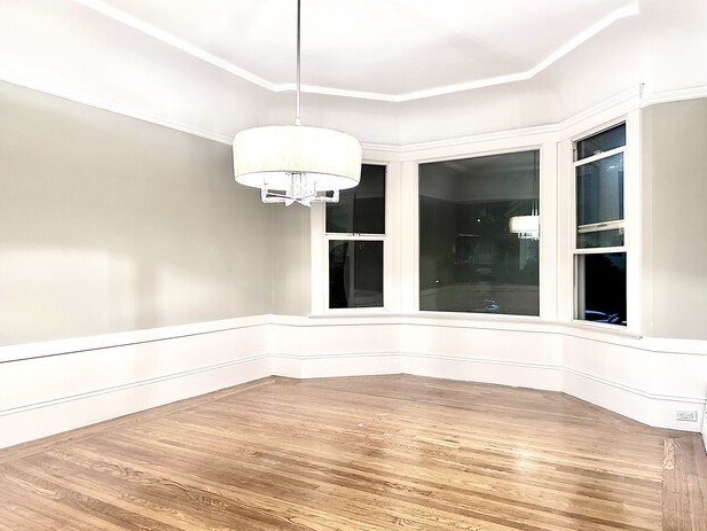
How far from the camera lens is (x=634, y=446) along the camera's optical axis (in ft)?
11.7

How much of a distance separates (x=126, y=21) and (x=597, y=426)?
14.9ft

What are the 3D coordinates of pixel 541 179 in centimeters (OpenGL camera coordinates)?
(185, 85, -525)

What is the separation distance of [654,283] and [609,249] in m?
0.59

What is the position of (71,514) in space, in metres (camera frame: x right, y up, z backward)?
(-1.39, -1.23, -2.64)

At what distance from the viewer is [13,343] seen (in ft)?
11.8

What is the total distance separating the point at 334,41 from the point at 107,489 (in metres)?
3.52

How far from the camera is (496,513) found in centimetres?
262

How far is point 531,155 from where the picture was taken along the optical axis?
5396 millimetres

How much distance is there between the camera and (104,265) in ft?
13.8

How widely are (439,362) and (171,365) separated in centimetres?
276

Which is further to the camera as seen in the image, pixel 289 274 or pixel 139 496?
pixel 289 274

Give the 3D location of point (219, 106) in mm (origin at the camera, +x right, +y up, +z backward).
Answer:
(-1285, 1527, -5155)

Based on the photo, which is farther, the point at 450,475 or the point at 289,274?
the point at 289,274

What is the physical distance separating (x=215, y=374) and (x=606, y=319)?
3.66 metres

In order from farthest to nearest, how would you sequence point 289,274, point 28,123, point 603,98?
1. point 289,274
2. point 603,98
3. point 28,123

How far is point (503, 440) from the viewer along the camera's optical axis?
3.72 m

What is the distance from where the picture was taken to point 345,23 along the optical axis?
3996mm

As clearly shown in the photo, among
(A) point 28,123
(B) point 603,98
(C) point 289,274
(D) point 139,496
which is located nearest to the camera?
(D) point 139,496

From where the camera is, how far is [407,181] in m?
5.97

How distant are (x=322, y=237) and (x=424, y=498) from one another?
3436 mm

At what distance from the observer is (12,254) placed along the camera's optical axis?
3600 mm

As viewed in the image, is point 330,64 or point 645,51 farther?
point 330,64
